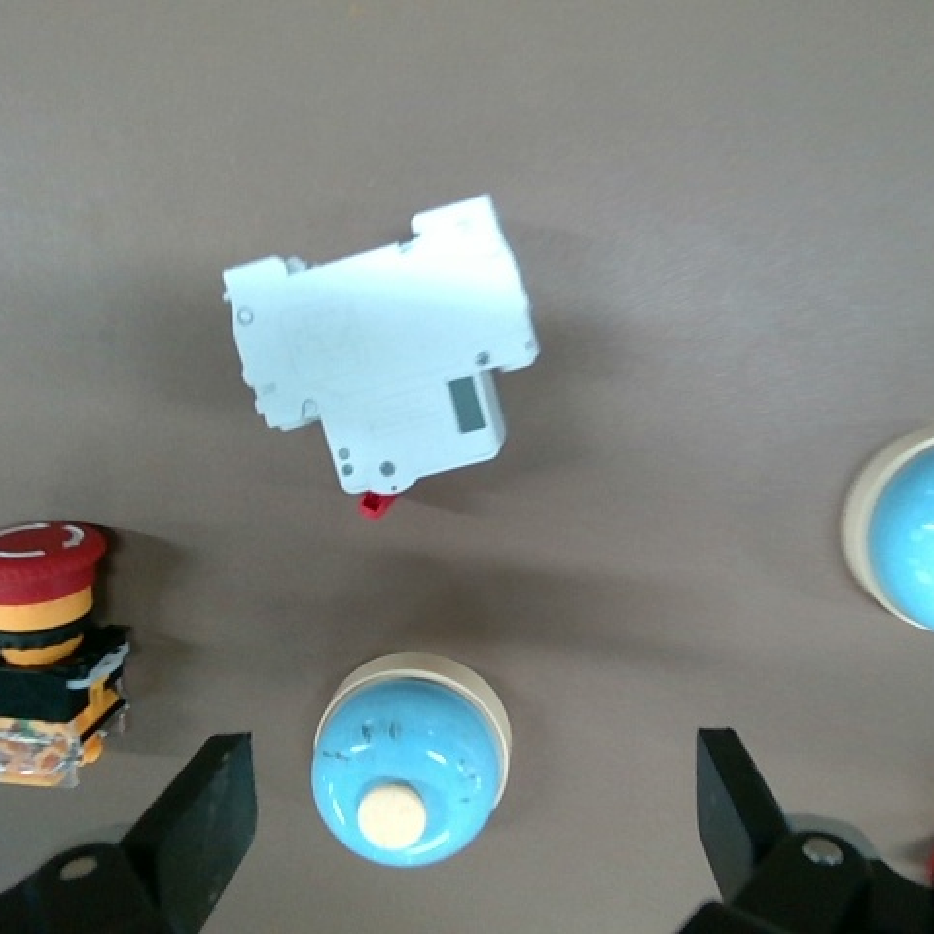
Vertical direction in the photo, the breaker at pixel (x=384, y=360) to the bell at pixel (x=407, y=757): down.
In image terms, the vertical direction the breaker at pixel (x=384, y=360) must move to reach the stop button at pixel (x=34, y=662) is down.
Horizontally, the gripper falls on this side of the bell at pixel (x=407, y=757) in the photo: right
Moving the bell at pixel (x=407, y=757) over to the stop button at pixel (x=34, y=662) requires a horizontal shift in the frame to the left.
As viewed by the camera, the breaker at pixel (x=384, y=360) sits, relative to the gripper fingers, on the left.
